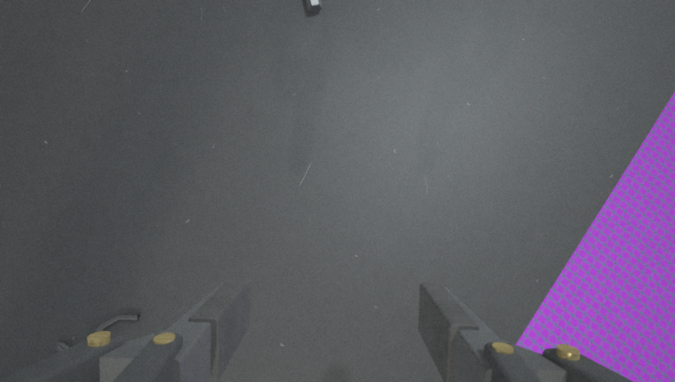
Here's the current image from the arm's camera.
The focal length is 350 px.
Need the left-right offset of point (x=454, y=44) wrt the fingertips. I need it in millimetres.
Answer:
80 millimetres right.
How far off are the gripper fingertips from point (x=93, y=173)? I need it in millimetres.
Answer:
171 millimetres.
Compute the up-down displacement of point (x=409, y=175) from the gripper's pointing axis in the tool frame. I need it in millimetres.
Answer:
47 millimetres up.
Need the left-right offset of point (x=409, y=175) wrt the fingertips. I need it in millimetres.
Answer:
45 millimetres right.
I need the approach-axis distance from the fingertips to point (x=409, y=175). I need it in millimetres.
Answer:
86 millimetres.
